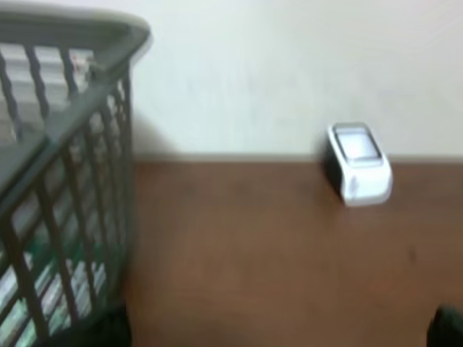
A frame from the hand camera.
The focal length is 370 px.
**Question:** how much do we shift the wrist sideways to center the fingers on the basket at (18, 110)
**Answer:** 288mm left

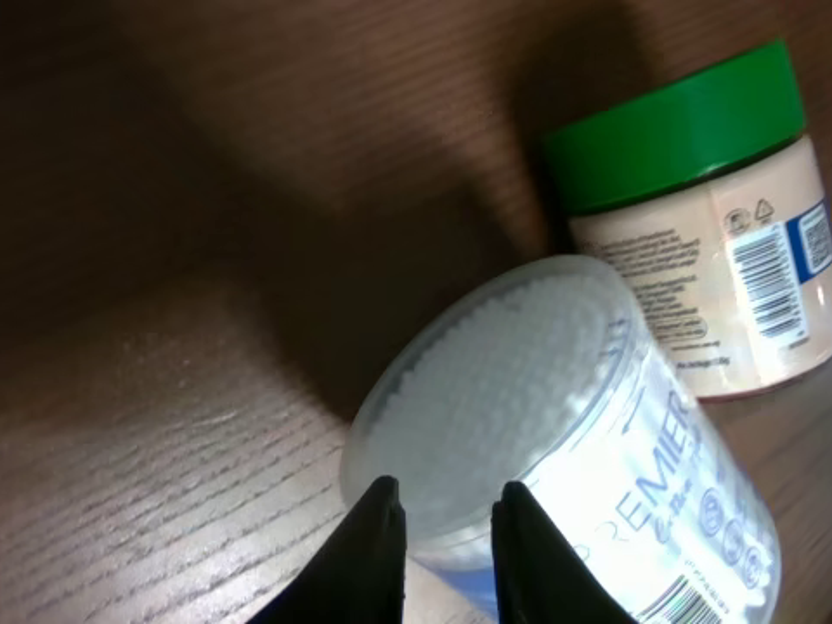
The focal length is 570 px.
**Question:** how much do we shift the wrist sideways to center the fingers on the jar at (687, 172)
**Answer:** 58mm right

